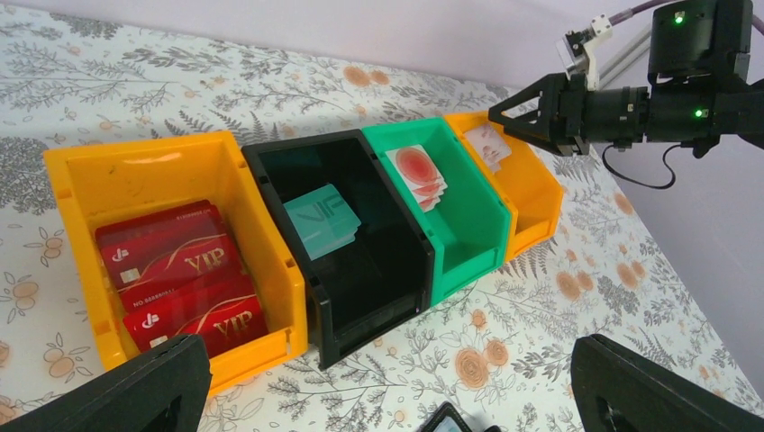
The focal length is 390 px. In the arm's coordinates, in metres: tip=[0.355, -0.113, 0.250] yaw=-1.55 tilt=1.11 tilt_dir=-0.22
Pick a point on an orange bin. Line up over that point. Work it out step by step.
Orange bin: at (118, 182)
Going straight down, the gripper lands: below the image
Error right in the image ≈ -0.128 m
Error up in the image ≈ 0.156 m
Image right, in the arm's axes = (cos(yaw), sin(yaw)) = (cos(-1.55), sin(-1.55)) = (0.021, -1.000)
Image up, in the arm's axes = (-sin(yaw), cos(yaw)) = (1.000, 0.021)
Move = error right × image right + error up × image up = -0.128 × (0.021, -1.000) + 0.156 × (1.000, 0.021) = (0.153, 0.131) m
Goal = tip + move = (0.355, -0.113) + (0.153, 0.131) = (0.508, 0.018) m
Length of the move = √(0.153² + 0.131²) = 0.201 m
Lined up to begin with (within 0.02 m)? 0.201 ≥ 0.02, so no
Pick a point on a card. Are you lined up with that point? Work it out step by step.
Card: at (486, 141)
Going straight down, the gripper lands: below the image
Error right in the image ≈ 0.223 m
Error up in the image ≈ 0.338 m
Image right, in the arm's axes = (cos(yaw), sin(yaw)) = (cos(-1.55), sin(-1.55)) = (0.021, -1.000)
Image up, in the arm's axes = (-sin(yaw), cos(yaw)) = (1.000, 0.021)
Move = error right × image right + error up × image up = 0.223 × (0.021, -1.000) + 0.338 × (1.000, 0.021) = (0.343, -0.216) m
Goal = tip + move = (0.355, -0.113) + (0.343, -0.216) = (0.698, -0.329) m
Length of the move = √(0.343² + (-0.216)²) = 0.405 m
Lined up (within 0.02 m)? 0.405 ≥ 0.02, so no
